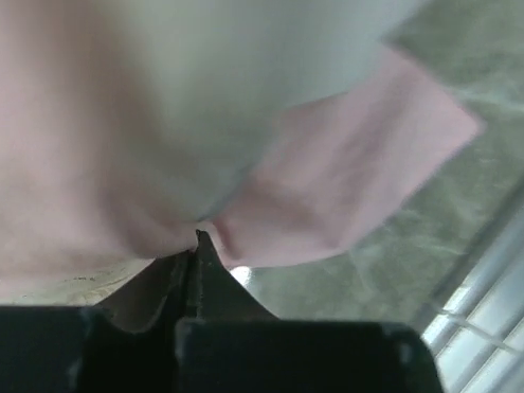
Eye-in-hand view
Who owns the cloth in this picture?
The photo can't show who owns the cloth.
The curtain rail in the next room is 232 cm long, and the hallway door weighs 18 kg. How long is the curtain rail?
The curtain rail is 232 cm long.
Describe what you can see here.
A black gripper is at a blurry piece of pink and pale grey-green cloth, above a mottled grey-green surface with a light, slatted metallic-looking object at the lower right.
How much space is there between your fingertips and the point at [340, 165], in mm? Digits only.
114
